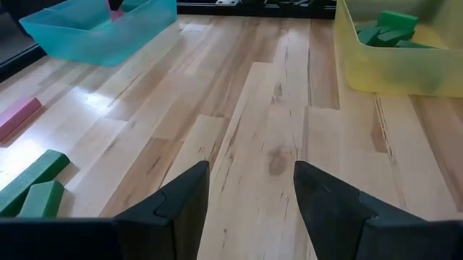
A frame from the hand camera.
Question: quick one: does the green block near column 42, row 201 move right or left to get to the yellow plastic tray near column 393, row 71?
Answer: right

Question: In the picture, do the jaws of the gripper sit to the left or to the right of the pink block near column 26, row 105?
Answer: right

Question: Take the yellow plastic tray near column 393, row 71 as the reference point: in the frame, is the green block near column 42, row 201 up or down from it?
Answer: down

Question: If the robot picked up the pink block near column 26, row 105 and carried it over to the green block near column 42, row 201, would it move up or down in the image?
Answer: down

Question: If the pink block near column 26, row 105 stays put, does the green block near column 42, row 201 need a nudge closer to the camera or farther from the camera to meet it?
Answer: farther

